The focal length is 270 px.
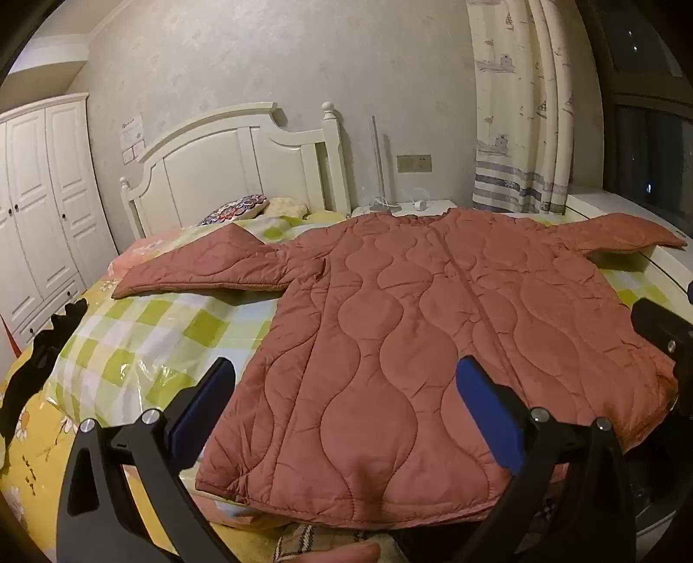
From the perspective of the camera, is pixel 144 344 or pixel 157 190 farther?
pixel 157 190

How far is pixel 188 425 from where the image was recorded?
66 millimetres

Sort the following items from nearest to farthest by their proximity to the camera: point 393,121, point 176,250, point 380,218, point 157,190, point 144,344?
point 144,344 < point 176,250 < point 380,218 < point 393,121 < point 157,190

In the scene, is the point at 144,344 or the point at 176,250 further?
the point at 176,250

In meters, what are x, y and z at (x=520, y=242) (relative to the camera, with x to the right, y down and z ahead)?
(0.315, -0.075, 0.407)

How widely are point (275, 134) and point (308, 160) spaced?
0.724 feet

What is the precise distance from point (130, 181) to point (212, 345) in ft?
5.91

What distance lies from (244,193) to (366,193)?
25.82 inches

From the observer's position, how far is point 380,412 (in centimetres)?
19.7

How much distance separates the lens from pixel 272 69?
3.236 ft

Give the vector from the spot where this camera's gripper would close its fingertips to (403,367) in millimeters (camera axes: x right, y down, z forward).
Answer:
(52, 41, 102)

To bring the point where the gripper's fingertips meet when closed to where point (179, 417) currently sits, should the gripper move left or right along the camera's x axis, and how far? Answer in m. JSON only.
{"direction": "left", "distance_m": 0.053}

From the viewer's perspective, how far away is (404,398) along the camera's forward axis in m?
0.20

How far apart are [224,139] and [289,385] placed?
1390 millimetres

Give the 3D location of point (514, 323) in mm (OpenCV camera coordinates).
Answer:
(181, 43, 246)

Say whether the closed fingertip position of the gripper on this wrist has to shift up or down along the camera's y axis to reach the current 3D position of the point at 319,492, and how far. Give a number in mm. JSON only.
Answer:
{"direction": "down", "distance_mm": 114}

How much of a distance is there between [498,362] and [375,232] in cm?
36.5

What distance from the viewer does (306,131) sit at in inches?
44.14

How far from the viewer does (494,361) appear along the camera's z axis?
0.692ft

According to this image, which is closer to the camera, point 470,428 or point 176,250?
point 470,428

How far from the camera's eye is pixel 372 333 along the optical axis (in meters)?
0.28

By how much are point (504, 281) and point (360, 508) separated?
311 millimetres

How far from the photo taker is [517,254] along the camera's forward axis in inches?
14.53

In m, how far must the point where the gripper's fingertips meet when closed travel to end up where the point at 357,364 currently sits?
0.12

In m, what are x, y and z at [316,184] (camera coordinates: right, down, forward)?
(-0.149, -0.493, 1.262)

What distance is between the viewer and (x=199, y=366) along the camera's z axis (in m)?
0.29

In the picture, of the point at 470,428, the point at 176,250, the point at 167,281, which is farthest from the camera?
the point at 176,250
